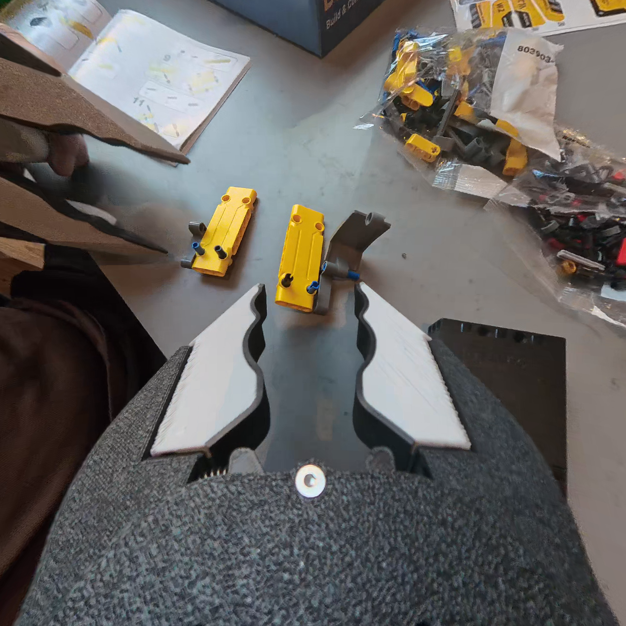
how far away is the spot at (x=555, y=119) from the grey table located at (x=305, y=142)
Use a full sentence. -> The straight-line distance between the grey table located at (x=305, y=142) and the spot at (x=555, y=119) is 17.8 cm.
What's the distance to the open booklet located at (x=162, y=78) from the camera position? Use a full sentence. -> In this image, the depth of the open booklet located at (x=162, y=78) is roughly 25.0 cm.
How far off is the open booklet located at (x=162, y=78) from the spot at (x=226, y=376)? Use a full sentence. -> The spot at (x=226, y=376) and the open booklet located at (x=162, y=78) sit about 31.8 cm from each other.
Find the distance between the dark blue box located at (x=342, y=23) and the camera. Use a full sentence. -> The dark blue box located at (x=342, y=23) has a depth from the camera of 22.2 cm.
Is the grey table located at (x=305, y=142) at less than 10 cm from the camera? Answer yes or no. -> No
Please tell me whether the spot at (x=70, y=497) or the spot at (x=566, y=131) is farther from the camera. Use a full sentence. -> Of the pair the spot at (x=70, y=497) and the spot at (x=566, y=131), the one farther out is the spot at (x=566, y=131).
